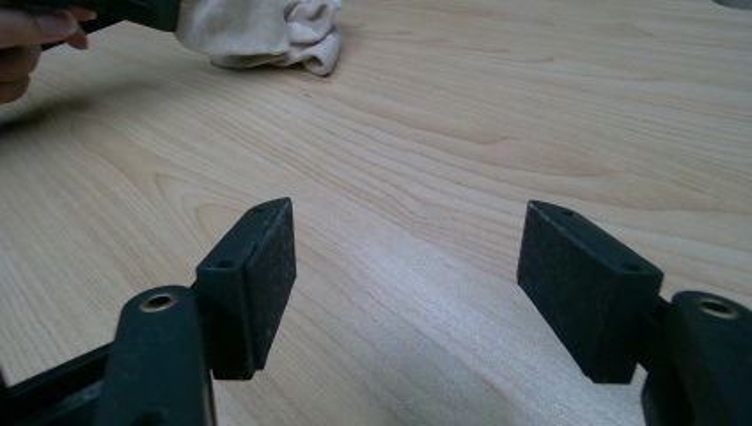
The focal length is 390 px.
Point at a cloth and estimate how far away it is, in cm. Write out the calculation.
Location: (252, 32)
Opposite edges: (176, 37), (339, 37)
Span in pixels = 339 - 176 = 163 px
Physical span ≈ 12.3 cm
Distance from the camera = focal length · physical span / span in pixels = 390 · 12.3 / 163 = 29.4 cm
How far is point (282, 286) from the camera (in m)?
0.09
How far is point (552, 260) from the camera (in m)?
0.09
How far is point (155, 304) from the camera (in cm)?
6.7
